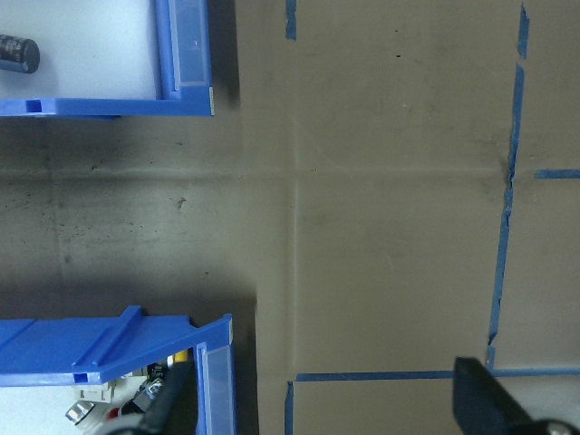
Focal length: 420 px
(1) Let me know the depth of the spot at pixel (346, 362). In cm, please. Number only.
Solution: 49.0
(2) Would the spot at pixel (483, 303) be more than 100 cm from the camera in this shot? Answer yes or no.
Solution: No
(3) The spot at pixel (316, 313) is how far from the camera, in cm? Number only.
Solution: 47.6
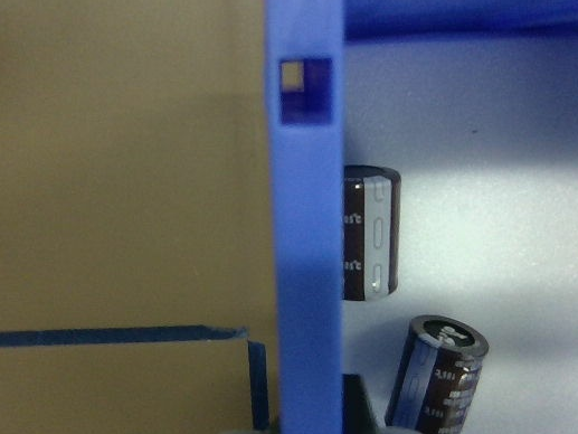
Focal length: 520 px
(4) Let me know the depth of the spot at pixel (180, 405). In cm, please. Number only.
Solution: 31.1
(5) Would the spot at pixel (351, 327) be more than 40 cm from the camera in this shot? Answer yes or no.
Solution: No
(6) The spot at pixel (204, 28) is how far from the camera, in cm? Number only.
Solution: 25.5
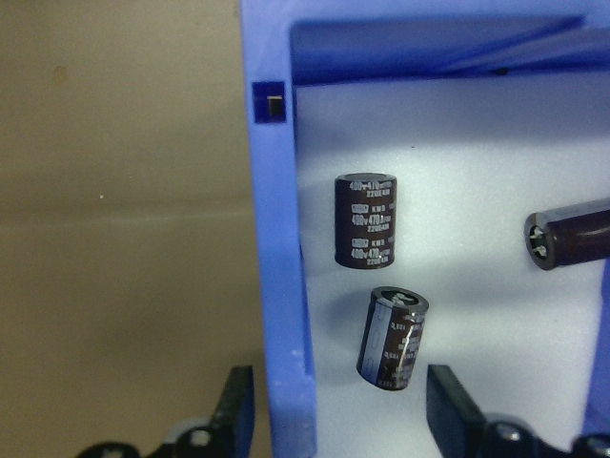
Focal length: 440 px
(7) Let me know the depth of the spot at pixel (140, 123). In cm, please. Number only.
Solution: 23.6
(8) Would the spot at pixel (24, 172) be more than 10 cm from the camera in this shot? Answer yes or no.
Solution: Yes
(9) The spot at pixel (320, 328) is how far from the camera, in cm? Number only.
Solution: 25.0
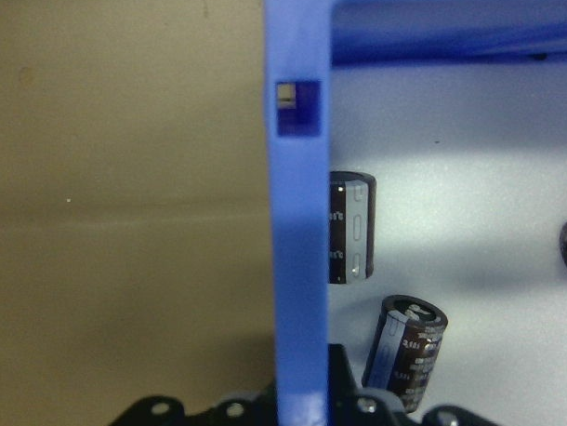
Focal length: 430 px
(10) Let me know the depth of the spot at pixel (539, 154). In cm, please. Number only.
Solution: 21.3
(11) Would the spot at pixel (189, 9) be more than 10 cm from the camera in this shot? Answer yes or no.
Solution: Yes
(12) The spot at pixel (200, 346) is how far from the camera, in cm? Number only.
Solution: 25.3
